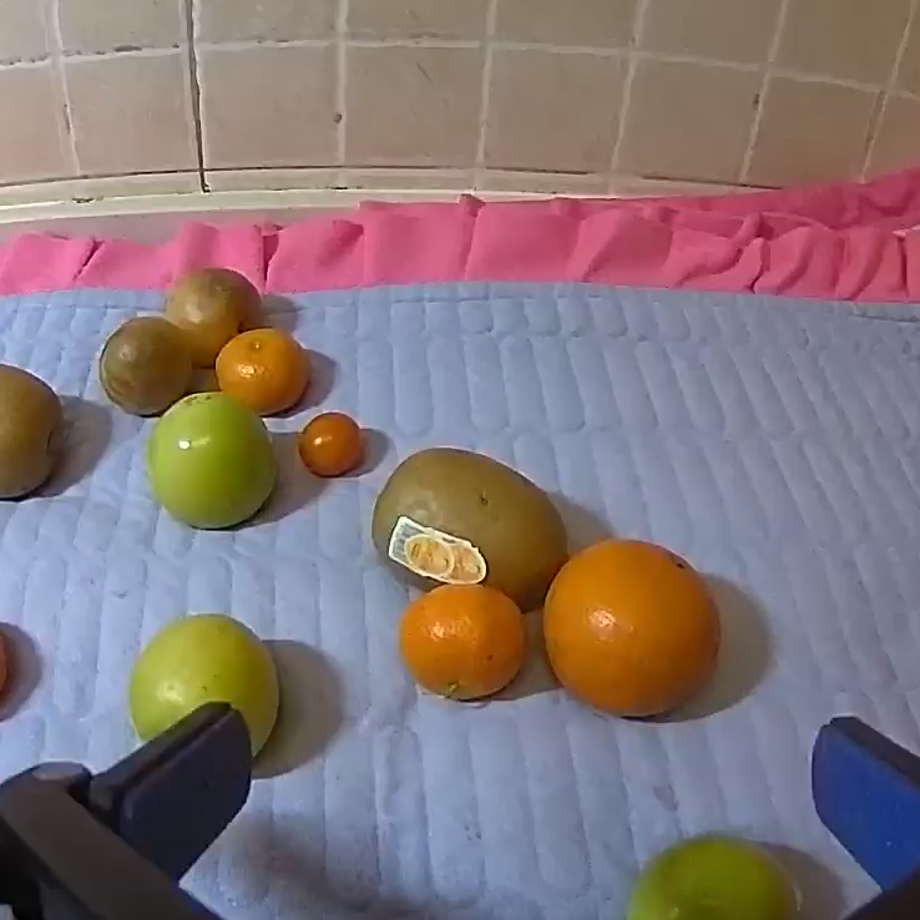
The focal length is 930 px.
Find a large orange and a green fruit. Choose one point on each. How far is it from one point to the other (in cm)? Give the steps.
Large orange: pixel (631, 620), depth: about 28.6 cm
Green fruit: pixel (208, 456), depth: about 32.3 cm
Difference across the image: about 15.7 cm
Depth difference = 32.3 - 28.6 = 3.7 cm
Total distance = sqrt(difference across the image^2 + depth difference^2) = sqrt(15.7^2 + 3.7^2) = 16.1 cm
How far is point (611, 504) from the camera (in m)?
0.368
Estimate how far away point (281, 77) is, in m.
0.434
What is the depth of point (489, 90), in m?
0.453
